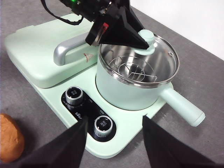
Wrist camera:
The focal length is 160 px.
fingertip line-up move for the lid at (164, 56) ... 10 cm to the right / 1 cm up
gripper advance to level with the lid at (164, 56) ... 22 cm
